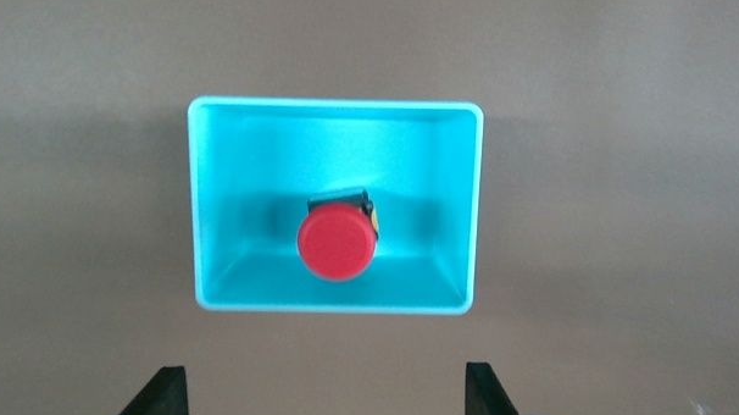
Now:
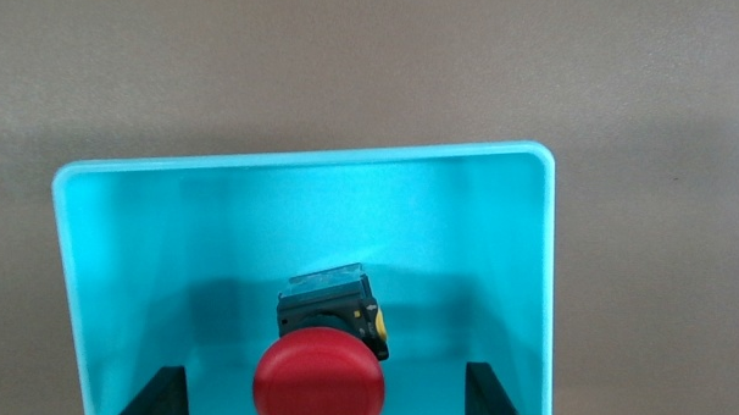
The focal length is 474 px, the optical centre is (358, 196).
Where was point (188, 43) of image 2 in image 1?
[256, 27]
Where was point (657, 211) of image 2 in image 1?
[567, 165]
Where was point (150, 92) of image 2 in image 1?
[228, 59]
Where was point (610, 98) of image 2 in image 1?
[539, 85]
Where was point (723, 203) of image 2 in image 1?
[612, 163]
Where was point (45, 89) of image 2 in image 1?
[156, 52]
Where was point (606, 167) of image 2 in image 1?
[534, 133]
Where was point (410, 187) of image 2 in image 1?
[399, 136]
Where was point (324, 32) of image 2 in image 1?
[349, 27]
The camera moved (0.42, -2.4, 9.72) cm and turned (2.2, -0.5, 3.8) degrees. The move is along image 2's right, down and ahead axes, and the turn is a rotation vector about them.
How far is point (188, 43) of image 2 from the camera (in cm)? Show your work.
Same point in image 1: (256, 27)
Lens distortion: small
Without the rotation = (256, 27) rotated by (-2.2, 0.5, -3.8) degrees = (251, 54)
Disparity in x = 251 - 188 = 63 px
Pixels from centre = 251 - 358 = -107 px
Depth = (focal length · move right - pixels from centre · move ahead) / disparity = (474 · 0.42 - (-107) · 9.72) / 63 = (199.08 - (-1040.04)) / 63 = 1239.12 / 63 = 19.7 cm
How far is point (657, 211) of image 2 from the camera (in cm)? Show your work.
Same point in image 1: (567, 165)
Lens distortion: small
Without the rotation = (567, 165) rotated by (-2.2, 0.5, -3.8) degrees = (570, 169)
Disparity in x = 570 - 657 = -87 px
Pixels from centre = 570 - 358 = 212 px
Depth = (focal length · move right - pixels from centre · move ahead) / disparity = (474 · 0.42 - 212 · 9.72) / (-87) = (199.08 - 2060.64) / (-87) = -1861.56 / (-87) = 21.4 cm
